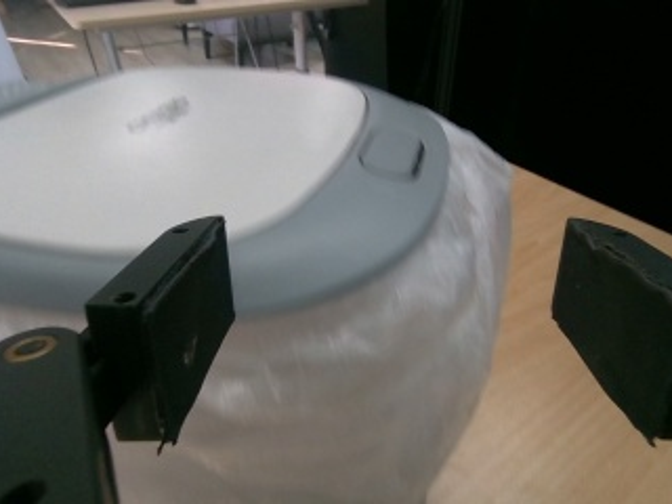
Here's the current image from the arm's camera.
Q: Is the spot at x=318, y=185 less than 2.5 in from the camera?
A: no
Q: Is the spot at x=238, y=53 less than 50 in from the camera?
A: no
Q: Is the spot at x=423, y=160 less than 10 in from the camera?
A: yes
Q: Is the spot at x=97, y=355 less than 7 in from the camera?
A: yes
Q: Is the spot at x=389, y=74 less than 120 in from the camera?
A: yes
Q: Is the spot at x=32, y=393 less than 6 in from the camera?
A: yes
